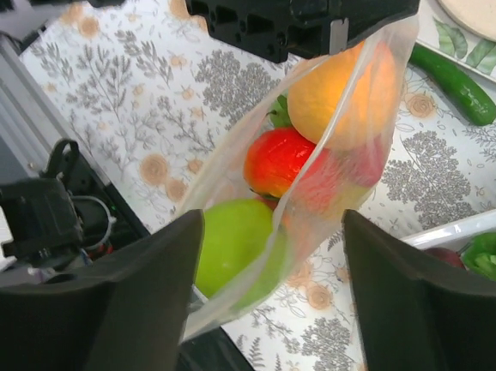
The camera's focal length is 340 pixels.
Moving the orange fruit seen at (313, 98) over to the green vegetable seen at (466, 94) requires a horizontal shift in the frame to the right.
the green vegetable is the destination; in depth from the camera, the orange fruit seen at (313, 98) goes farther
